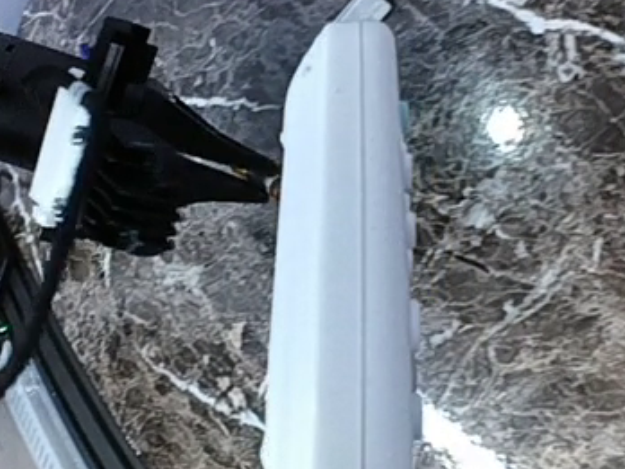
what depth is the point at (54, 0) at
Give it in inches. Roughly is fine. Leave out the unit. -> 24
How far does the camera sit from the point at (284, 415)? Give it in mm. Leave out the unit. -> 80
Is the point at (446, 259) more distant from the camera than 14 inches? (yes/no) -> No
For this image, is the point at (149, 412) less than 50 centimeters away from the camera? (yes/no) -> Yes
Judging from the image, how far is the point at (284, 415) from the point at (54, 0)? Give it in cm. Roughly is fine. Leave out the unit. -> 66
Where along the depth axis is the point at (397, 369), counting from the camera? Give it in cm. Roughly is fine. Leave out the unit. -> 8
